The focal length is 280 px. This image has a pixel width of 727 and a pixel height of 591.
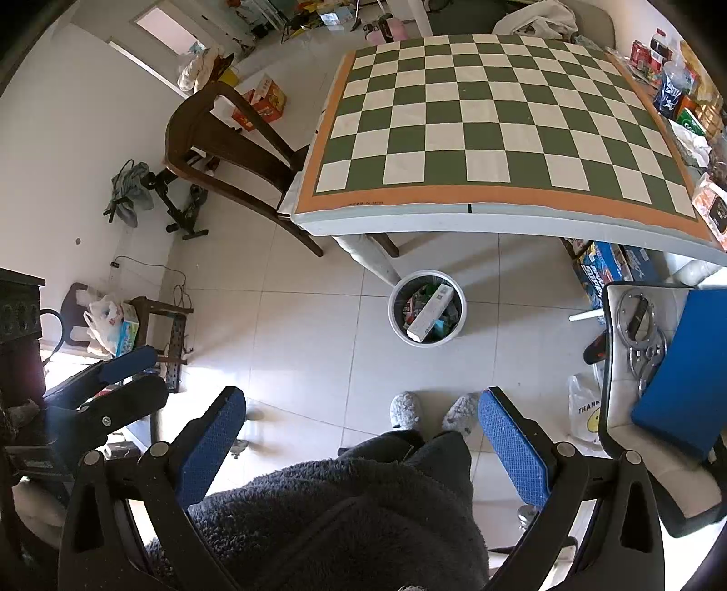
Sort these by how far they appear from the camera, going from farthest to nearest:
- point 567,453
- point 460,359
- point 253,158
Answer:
point 460,359
point 253,158
point 567,453

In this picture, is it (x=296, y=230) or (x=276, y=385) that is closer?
(x=296, y=230)

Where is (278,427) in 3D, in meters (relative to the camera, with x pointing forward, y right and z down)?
(1.250, -0.407, 0.575)

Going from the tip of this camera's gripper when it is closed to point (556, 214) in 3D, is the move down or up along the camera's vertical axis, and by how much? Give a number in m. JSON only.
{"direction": "up", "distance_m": 0.190}

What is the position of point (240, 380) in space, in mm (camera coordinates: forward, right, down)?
(1391, -659, 384)

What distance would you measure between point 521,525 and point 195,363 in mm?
2003

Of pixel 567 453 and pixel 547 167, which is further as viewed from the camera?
pixel 547 167

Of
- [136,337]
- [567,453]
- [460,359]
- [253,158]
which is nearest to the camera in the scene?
[567,453]

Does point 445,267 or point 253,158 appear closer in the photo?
point 253,158

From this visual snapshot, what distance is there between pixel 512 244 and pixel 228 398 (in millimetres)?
1162

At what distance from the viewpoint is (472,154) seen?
41.2cm

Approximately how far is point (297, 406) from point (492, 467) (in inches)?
35.40

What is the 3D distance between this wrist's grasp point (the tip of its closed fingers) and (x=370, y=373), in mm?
1028

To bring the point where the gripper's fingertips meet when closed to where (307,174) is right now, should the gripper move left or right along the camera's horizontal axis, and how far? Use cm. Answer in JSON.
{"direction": "left", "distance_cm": 11.5}

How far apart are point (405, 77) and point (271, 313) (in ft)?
3.938

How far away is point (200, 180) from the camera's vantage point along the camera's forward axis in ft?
2.205

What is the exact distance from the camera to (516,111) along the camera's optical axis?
39.3 cm

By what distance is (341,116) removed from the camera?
54.9 centimetres

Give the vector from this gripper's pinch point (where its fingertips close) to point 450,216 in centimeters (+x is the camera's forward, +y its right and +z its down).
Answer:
(29.5, 14.6, -19.0)

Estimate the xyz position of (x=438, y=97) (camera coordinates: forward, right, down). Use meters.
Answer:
(0.463, 0.170, -0.467)

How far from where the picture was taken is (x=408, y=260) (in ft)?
3.800

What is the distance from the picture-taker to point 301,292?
1.329m

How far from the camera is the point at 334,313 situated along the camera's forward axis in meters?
1.243

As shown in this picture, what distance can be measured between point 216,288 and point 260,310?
442 millimetres

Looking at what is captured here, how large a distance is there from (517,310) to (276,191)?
4.835 feet

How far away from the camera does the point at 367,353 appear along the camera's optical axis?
1152mm

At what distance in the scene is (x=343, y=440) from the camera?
111.7cm
